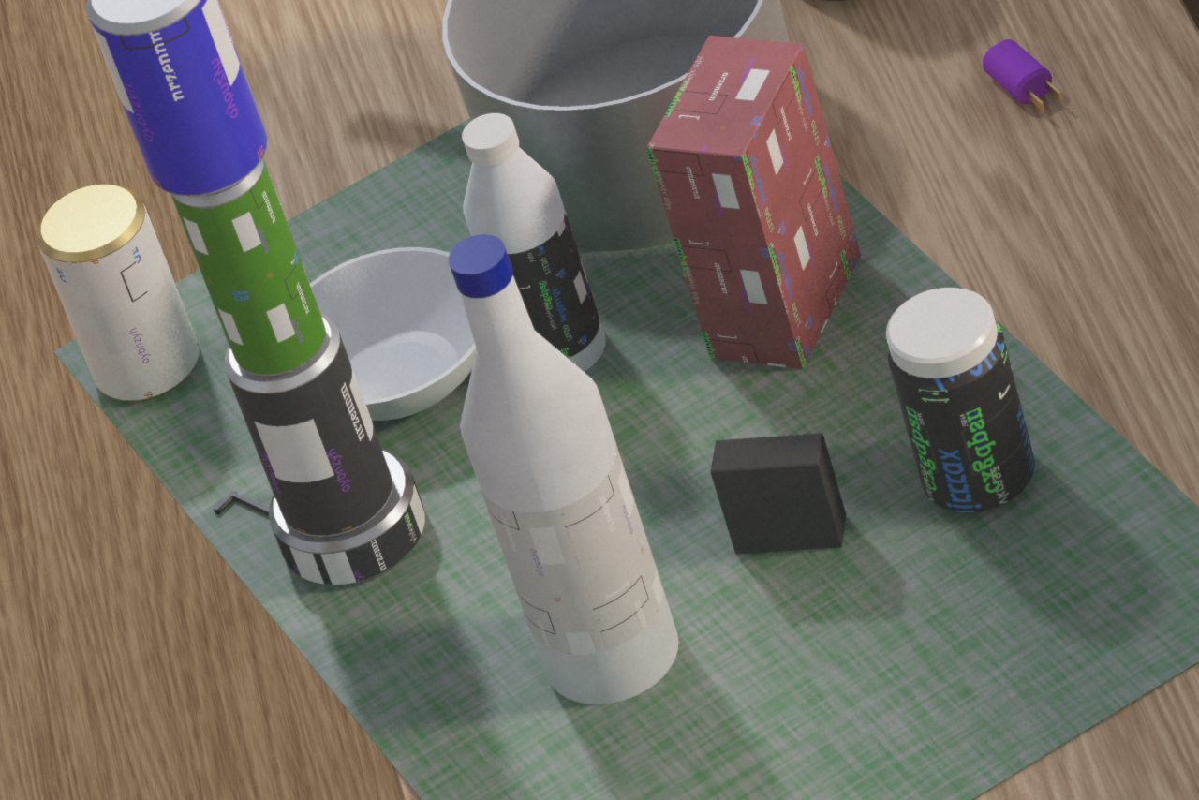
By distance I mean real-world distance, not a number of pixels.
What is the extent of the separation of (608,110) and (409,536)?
11.03 inches

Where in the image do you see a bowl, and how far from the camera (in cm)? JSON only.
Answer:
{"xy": [399, 327], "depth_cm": 317.3}

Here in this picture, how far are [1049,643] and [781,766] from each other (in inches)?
6.28

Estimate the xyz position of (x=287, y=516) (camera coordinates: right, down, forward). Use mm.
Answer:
(-176, 66, 3015)

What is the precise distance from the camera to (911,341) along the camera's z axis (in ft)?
9.484

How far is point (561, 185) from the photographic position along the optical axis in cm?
316.0

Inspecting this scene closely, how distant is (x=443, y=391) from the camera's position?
3089 millimetres

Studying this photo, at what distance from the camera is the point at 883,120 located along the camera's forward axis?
321.8 centimetres

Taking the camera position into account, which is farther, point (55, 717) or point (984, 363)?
point (55, 717)

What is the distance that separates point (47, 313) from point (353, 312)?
4.394 feet

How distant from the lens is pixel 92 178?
4591 mm

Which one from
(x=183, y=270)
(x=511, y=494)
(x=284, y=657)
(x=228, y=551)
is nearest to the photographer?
(x=511, y=494)

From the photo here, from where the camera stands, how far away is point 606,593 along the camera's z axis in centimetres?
286.5

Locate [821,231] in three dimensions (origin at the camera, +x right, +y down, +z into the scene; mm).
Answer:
(127, -96, 3075)

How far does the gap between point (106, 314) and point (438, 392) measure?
8.18 inches

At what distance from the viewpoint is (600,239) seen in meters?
3.183

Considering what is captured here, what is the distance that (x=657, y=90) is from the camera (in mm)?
3103

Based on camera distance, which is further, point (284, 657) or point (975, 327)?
point (284, 657)
